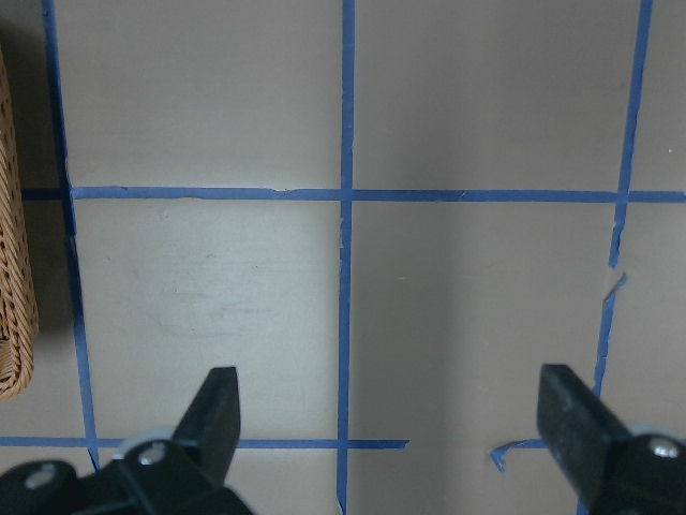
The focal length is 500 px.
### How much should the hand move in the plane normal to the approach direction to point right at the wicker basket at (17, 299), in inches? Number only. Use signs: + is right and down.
-10.6, 1.6

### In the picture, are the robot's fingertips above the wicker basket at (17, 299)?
no

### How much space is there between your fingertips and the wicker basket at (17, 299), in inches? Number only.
13.5

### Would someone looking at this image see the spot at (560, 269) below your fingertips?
no

